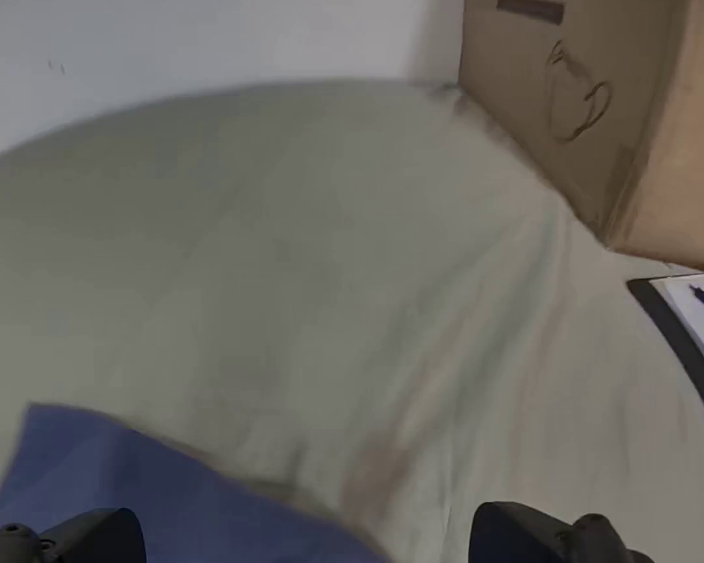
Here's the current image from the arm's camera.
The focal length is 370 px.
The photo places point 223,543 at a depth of 0.123 m.
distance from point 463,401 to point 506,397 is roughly 0.028 m
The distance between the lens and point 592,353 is 0.226 m.
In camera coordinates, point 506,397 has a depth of 0.196 m.
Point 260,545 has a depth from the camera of 0.124 m.
